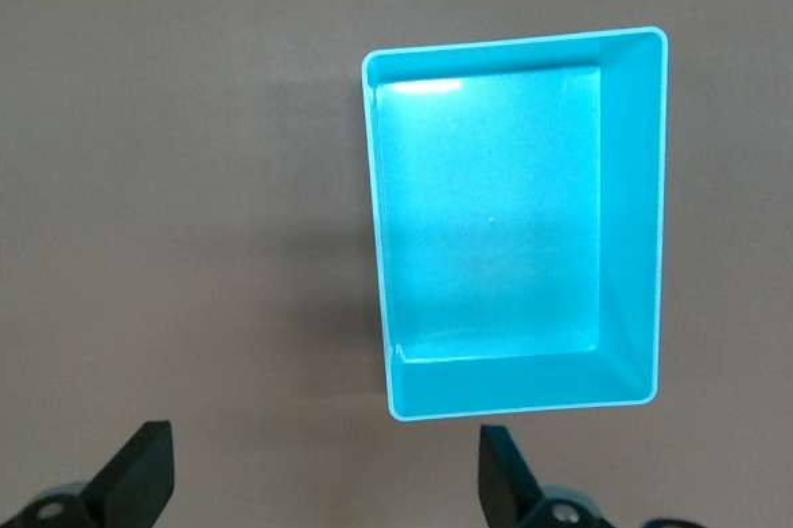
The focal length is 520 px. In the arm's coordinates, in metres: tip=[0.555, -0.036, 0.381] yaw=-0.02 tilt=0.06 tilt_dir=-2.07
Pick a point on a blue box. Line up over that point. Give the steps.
Blue box: at (516, 151)
Spot straight below the gripper: (361, 244)
Gap right in the picture ≈ 0.156 m
Gap up in the picture ≈ 0.093 m
Picture right, in the arm's axes = (cos(yaw), sin(yaw)) = (cos(-0.02), sin(-0.02)) = (1.000, -0.020)
Picture up, in the arm's axes = (-sin(yaw), cos(yaw)) = (0.020, 1.000)
Move = gap right · picture right + gap up · picture up = 0.156 · (1.000, -0.020) + 0.093 · (0.020, 1.000) = (0.158, 0.090) m
Goal = tip + move = (0.555, -0.036) + (0.158, 0.090) = (0.713, 0.054) m
Distance to move = √(0.158² + 0.090²) = 0.182 m
Lined up to begin with (within 0.02 m)? 0.182 ≥ 0.02, so no
